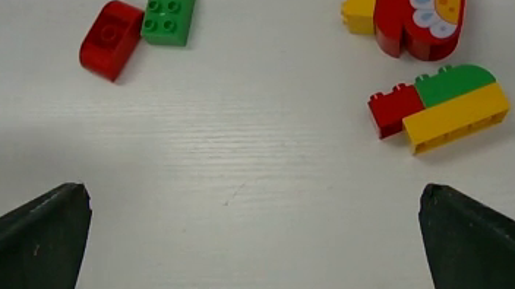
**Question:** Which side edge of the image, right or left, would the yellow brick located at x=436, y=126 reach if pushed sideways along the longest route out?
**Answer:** left

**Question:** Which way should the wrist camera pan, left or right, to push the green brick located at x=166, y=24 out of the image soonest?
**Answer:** right

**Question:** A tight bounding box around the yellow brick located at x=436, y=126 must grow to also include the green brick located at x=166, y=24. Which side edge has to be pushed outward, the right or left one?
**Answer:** left

